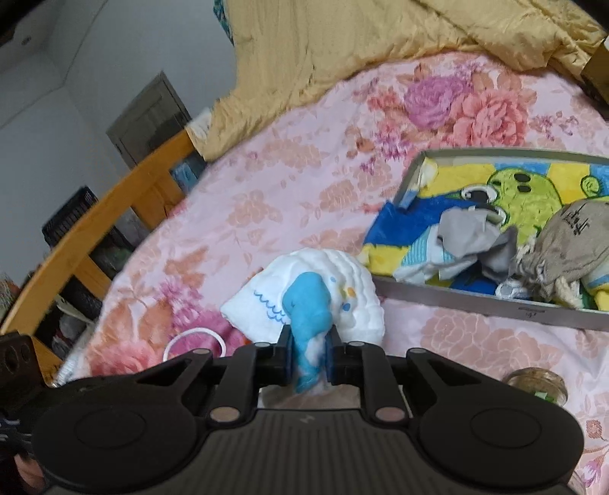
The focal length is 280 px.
If I'm looking through this camera, how far away is pixel (209,238)?
Answer: Roughly 0.347 m from the viewpoint.
If I'm looking through this camera, how far away is pixel (511,116)?
Answer: Roughly 0.320 m from the viewpoint.
If I'm looking through this camera, how far away is pixel (208,69)?
Answer: Roughly 1.043 m from the viewpoint.
If I'm looking through this camera, how far away is pixel (168,75)?
Answer: Roughly 1.117 m from the viewpoint.
If I'm looking through this camera, how far away is pixel (158,216)?
Answer: Roughly 0.550 m from the viewpoint.
If I'm looking through this camera, how far away is pixel (261,263)?
Answer: Roughly 0.325 m from the viewpoint.
How far back from the lens is pixel (220,162)?
Answer: Around 0.486 m.
